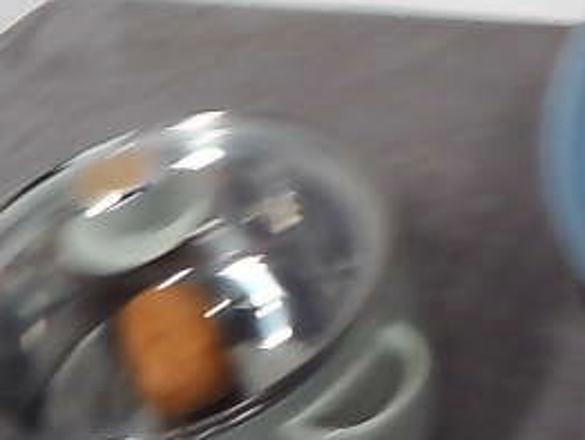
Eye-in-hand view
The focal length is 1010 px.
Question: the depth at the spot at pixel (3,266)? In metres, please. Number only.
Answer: 0.54

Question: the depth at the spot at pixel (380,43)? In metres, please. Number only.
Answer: 0.88

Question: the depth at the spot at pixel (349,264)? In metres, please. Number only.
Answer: 0.51

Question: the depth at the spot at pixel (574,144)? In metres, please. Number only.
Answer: 0.49

